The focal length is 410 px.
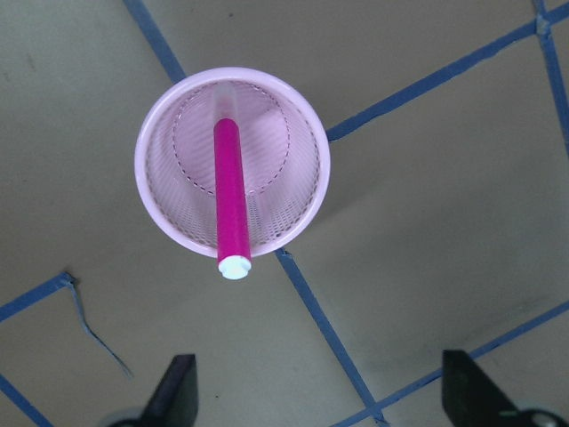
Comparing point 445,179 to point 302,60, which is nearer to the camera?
point 302,60

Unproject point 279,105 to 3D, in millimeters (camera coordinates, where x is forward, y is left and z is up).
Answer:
(275, 4, 72)

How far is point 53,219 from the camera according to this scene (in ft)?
0.932

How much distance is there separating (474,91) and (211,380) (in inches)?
11.98

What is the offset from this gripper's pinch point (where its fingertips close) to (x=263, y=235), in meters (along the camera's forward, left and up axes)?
(0.058, 0.024, 0.046)

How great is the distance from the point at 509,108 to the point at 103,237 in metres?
0.309

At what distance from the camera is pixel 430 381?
37.8cm

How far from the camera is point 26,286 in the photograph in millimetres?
296

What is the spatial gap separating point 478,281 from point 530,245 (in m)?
0.052

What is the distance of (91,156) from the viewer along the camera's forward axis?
10.79 inches

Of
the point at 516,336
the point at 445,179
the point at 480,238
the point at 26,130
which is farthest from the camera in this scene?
the point at 516,336

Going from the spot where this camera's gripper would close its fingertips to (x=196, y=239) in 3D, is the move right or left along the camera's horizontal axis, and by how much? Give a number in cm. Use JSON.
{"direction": "left", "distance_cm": 5.6}

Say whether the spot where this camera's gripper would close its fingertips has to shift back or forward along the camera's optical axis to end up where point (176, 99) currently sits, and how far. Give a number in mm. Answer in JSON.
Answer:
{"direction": "forward", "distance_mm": 20}

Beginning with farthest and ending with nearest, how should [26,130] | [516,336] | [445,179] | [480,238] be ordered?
[516,336] → [480,238] → [445,179] → [26,130]

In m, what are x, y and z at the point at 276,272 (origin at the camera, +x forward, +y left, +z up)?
(0.321, 0.007, -0.046)

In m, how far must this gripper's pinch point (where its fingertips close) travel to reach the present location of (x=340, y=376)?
0.221

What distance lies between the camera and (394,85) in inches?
11.31

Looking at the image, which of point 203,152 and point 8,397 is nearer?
point 203,152

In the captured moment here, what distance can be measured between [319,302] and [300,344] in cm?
4.2

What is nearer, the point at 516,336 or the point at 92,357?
the point at 92,357

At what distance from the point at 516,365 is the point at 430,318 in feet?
0.360

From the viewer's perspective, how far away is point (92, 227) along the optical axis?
0.289 meters

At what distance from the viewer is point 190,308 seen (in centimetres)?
32.0

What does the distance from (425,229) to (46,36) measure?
11.51 inches

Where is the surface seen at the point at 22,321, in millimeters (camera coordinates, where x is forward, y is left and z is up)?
(304, 195, -80)

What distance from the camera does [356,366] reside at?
1.183 ft

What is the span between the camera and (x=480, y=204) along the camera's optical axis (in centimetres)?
32.7
